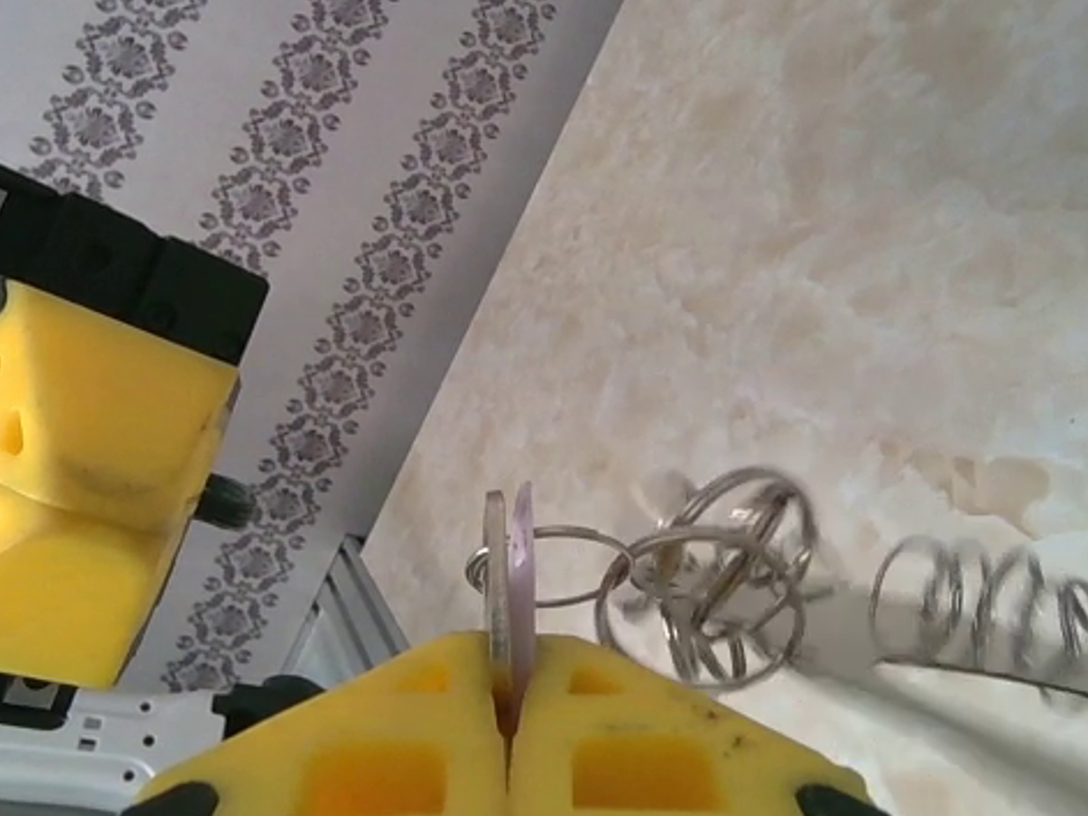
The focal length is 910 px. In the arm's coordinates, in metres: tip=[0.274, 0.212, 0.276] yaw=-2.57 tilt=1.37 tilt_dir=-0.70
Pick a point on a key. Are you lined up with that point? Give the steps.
Key: at (507, 574)
Spot straight below the gripper: right of the image
Error right in the image ~ 0.015 m (measured in the arm's xy plane; from this camera angle, the point appears left of the landing spot)
Error up in the image ~ 0.001 m
Image right, in the arm's axes = (cos(yaw), sin(yaw)) = (cos(-2.57), sin(-2.57)) = (-0.841, -0.541)
Image up, in the arm's axes = (-sin(yaw), cos(yaw)) = (0.541, -0.841)
Move = error right * image right + error up * image up = 0.015 * (-0.841, -0.541) + 0.001 * (0.541, -0.841) = (-0.012, -0.009) m
Goal = tip + move = (0.274, 0.212) + (-0.012, -0.009) = (0.262, 0.203) m
Distance to move = sqrt((-0.012)**2 + (-0.009)**2) = 0.015 m
Lined up (within 0.02 m)? 0.015 < 0.02, so yes
